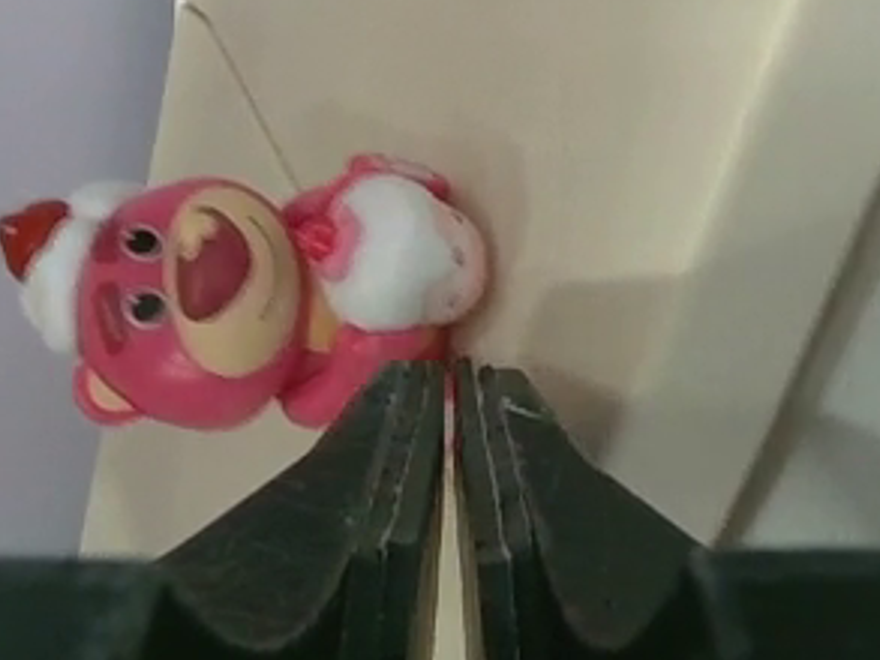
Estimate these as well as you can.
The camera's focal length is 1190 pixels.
Jaw opening for the pink toy? Reply in plain English. My estimate is 3.2 cm.
Along whichever side is longest, how long is the pink toy? Reply in plain English. That's around 6.3 cm.
Estimate the distance from the camera to the pink toy. Reply in plain English. The pink toy sits about 15.8 cm away.
